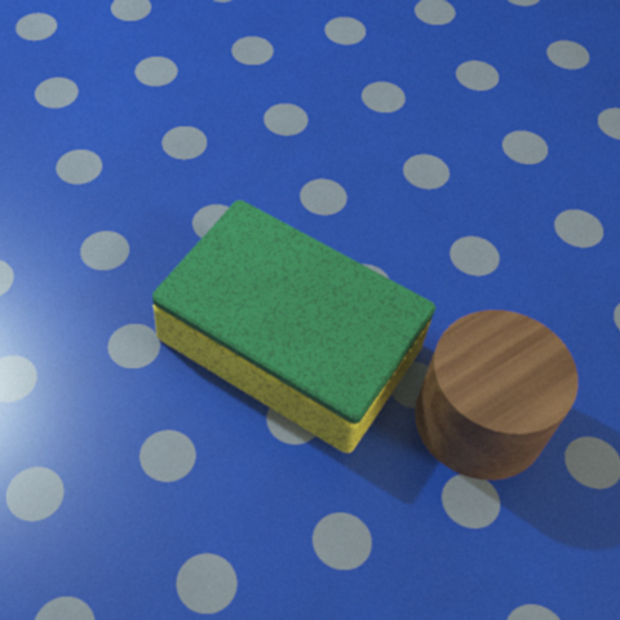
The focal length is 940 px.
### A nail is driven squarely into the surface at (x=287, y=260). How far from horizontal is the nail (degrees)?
approx. 90 degrees

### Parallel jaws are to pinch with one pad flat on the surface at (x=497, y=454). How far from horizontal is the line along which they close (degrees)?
approx. 0 degrees

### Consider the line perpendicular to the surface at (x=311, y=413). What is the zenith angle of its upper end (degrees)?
approx. 90 degrees

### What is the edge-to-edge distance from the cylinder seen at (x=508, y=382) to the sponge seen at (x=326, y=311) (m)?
approx. 0.008 m

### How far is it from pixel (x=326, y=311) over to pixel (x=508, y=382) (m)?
approx. 0.069 m

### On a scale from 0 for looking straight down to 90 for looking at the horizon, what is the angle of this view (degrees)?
approx. 34 degrees

